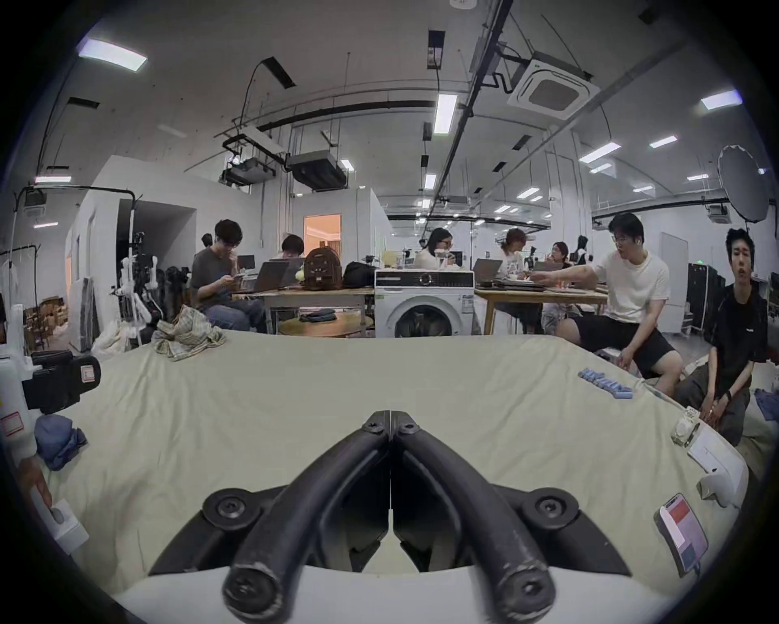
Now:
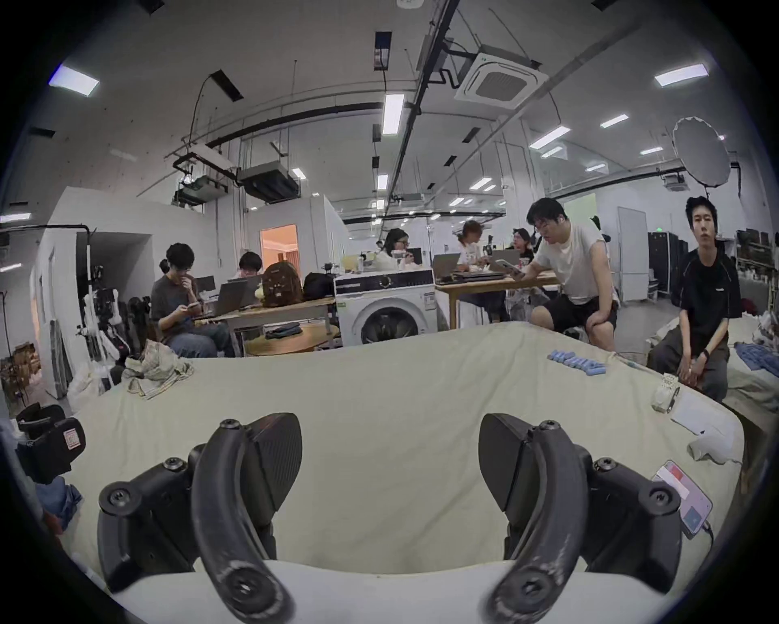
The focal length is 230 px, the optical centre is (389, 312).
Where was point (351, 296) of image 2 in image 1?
[390, 290]
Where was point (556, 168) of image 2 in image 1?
[604, 186]
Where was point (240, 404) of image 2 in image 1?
[266, 380]
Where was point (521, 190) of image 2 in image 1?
[568, 204]
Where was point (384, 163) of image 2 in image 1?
[433, 163]
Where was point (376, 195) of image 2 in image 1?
[423, 194]
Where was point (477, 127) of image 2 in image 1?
[528, 135]
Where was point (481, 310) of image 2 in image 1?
[516, 320]
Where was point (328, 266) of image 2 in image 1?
[369, 258]
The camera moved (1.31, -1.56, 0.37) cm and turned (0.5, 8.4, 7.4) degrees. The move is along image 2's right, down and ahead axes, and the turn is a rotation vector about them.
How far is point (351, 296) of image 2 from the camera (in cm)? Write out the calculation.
Same point in image 1: (390, 290)
Lens distortion: small
Without the rotation = (390, 290) rotated by (-0.5, -8.4, -7.4) degrees = (353, 294)
Shift in x = 353 - 351 = 2 px, too small to triangulate
Depth by eye ~ 130.2 cm
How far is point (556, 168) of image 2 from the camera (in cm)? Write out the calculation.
Same point in image 1: (604, 186)
Lens distortion: too large to triangulate
Depth by eye ~ 499.4 cm
